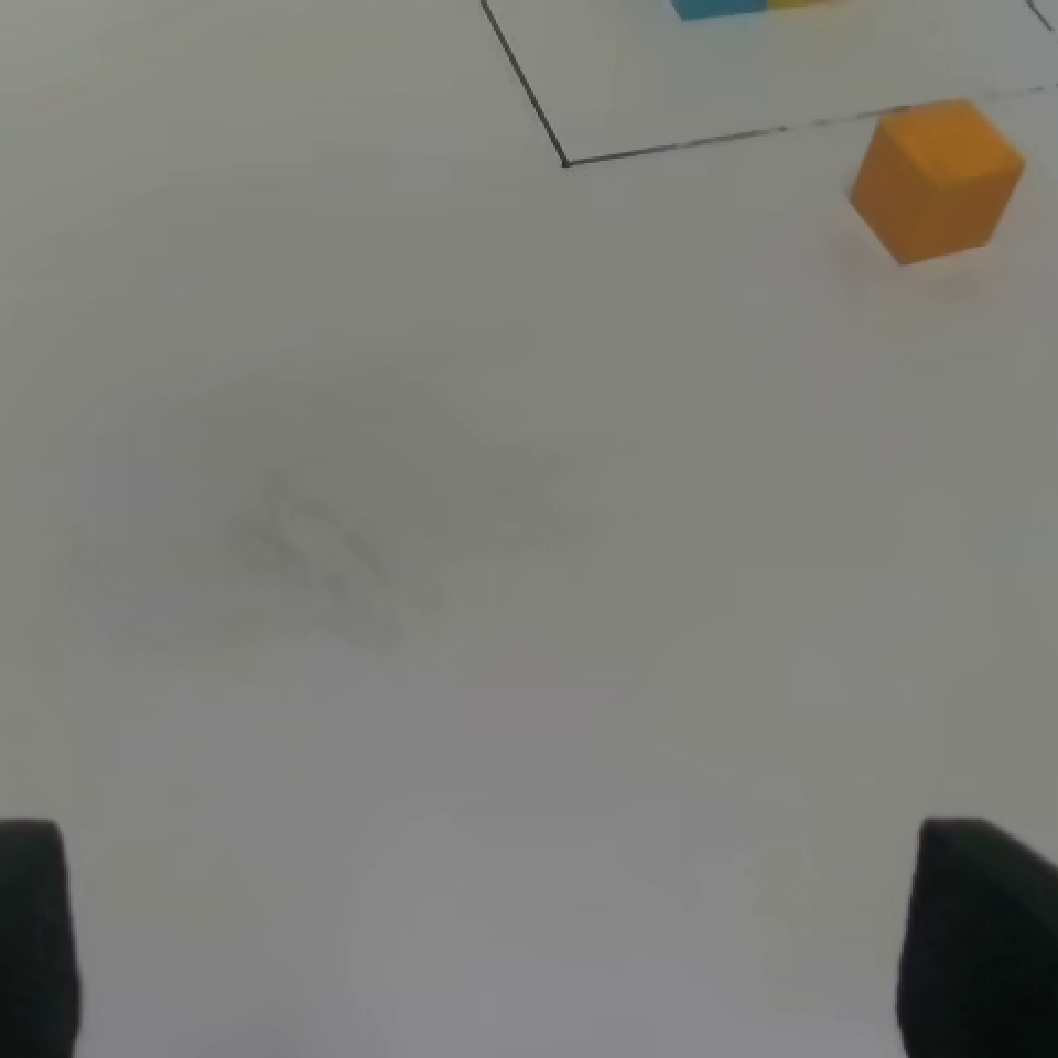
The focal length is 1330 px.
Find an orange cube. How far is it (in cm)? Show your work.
Location: (940, 177)
Opposite edges: (895, 259), (971, 105)
Span in pixels = sqrt((971 - 895)^2 + (259 - 105)^2) = 172 px
Real span: about 6.0 cm
Distance from the camera = focal length * real span / span in pixels = 1330 * 6.0 / 172 = 46.4 cm
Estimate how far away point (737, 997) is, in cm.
34.3
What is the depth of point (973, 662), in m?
0.404
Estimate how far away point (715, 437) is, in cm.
44.8
